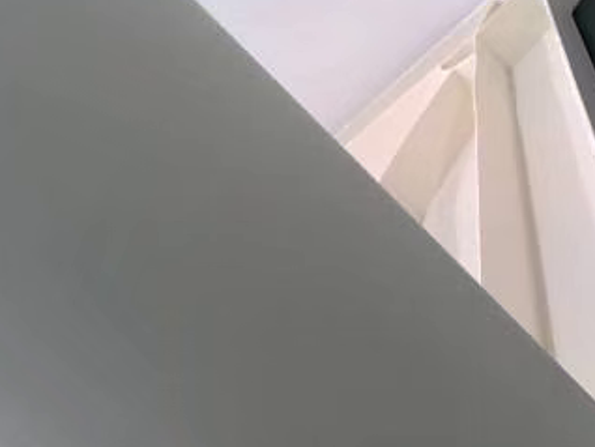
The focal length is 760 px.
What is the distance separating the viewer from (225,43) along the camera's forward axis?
0.068 meters

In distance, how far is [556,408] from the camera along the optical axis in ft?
0.208

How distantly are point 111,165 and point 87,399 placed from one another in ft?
0.059

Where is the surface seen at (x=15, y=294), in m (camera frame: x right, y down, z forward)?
(-0.021, 0.005, 0.059)

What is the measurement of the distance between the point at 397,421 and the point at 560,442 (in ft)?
0.052

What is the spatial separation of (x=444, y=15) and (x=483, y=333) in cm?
50.6

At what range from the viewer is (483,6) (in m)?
0.511

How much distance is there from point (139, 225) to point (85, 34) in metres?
0.016

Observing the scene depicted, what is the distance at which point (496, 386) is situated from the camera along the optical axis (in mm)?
61

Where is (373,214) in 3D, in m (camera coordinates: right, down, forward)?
(0.007, -0.001, 0.065)

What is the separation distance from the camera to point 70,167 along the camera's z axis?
0.199ft

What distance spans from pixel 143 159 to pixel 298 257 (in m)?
0.014

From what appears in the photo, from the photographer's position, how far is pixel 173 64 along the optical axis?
6.4cm

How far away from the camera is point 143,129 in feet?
0.204

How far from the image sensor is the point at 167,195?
6.2cm

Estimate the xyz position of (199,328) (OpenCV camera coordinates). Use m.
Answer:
(-0.007, 0.008, 0.060)

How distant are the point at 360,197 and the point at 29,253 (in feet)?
0.087

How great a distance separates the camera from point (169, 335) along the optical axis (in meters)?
0.060
